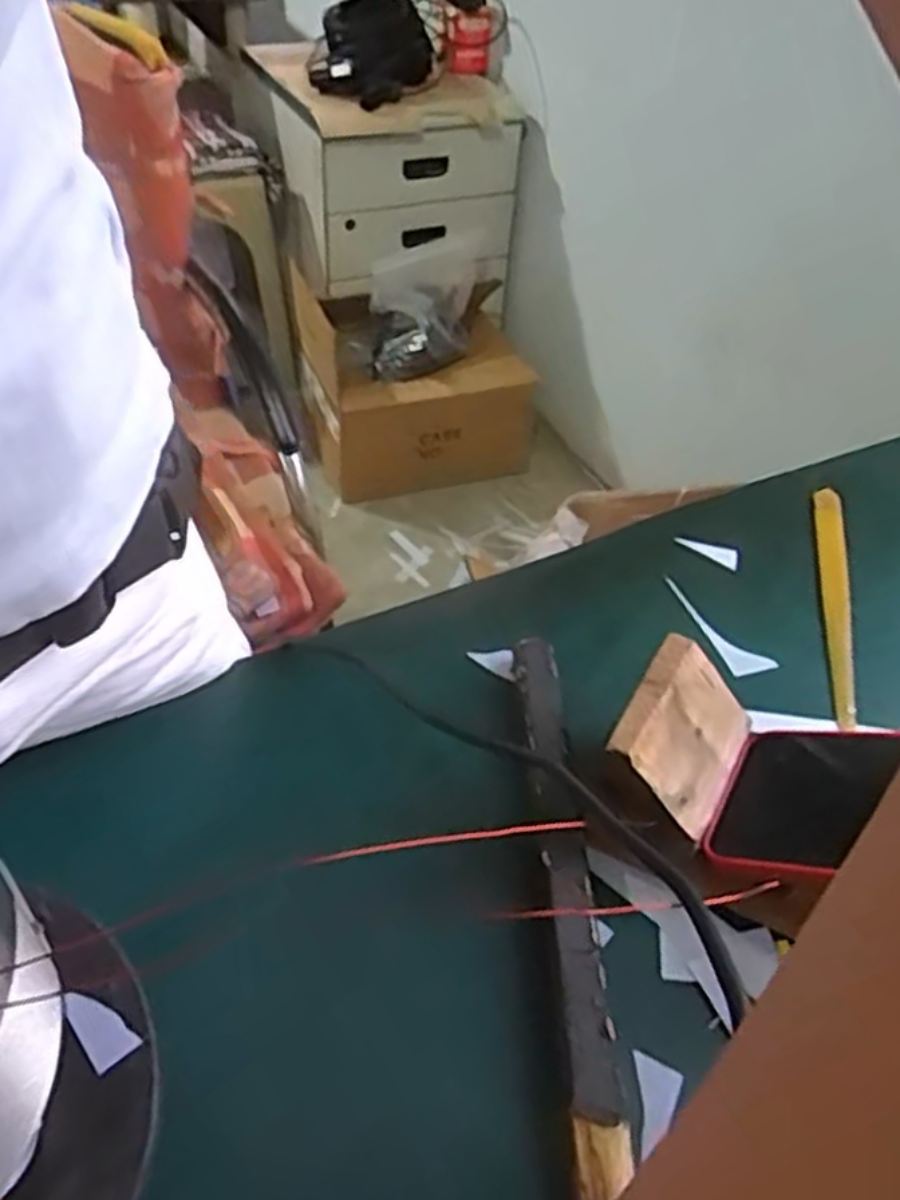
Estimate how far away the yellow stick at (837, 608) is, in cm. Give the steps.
Endpoints: (825, 488), (848, 729)
Physical span ≈ 14.5 cm
Apparent span = sqrt((848 - 825)^2 + (729 - 488)^2) = 242 px
Focal length ≈ 930 px
Depth = focal length * physical span / apparent span = 930 * 14.5 / 242 = 55.7 cm
